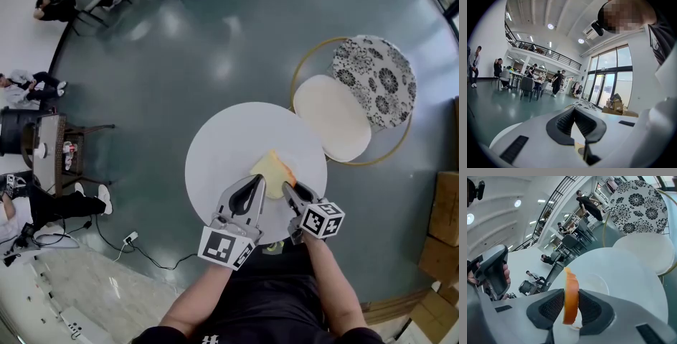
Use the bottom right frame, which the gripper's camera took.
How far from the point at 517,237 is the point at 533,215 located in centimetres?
322.7

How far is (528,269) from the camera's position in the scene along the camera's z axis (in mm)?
2811

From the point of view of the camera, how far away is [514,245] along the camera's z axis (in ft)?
19.144

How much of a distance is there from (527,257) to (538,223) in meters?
3.468

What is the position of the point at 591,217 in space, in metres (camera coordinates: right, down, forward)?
(2.052, -4.431, 5.382)

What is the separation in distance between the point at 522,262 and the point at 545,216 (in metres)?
4.090

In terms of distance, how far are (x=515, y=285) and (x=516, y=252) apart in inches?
76.20

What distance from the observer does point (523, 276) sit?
7.961 feet

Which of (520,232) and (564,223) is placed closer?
(564,223)

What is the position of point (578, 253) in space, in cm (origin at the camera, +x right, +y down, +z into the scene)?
(24.2, -25.7, 232.5)

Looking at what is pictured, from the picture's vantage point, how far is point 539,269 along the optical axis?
10.719 ft

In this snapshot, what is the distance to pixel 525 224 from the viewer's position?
5.053m

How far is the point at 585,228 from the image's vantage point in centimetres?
195.9

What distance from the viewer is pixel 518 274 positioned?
229.8cm

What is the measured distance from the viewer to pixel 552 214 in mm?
3613

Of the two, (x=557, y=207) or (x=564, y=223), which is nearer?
(x=557, y=207)

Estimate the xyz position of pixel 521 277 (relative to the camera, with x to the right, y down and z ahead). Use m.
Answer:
(-2.409, 0.867, 2.323)

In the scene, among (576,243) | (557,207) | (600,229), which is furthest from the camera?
(557,207)

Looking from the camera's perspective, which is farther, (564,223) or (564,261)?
(564,223)

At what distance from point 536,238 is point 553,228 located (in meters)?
2.518

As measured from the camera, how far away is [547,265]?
3.823 meters

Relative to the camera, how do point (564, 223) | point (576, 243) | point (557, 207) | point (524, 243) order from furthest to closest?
point (524, 243) > point (564, 223) > point (557, 207) > point (576, 243)

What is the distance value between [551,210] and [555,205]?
24.92 inches
